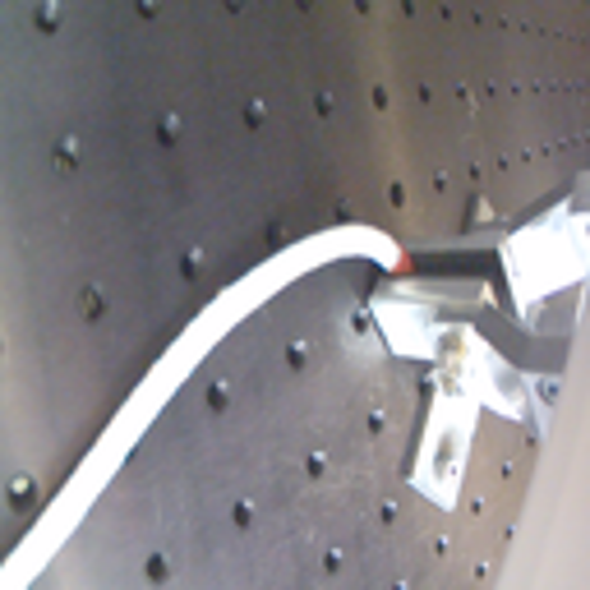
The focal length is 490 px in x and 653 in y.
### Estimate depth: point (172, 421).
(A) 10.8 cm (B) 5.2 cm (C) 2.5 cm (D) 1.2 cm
A

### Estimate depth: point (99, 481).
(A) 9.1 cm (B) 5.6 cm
A

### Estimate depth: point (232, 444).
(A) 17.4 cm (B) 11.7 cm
B

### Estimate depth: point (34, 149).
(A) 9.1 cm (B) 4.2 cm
A

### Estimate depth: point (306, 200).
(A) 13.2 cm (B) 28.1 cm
A

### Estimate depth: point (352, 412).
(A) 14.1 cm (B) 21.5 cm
A

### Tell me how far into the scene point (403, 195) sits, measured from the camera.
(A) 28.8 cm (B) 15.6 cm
B

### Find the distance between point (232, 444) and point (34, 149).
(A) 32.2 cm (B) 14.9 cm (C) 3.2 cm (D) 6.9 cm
D

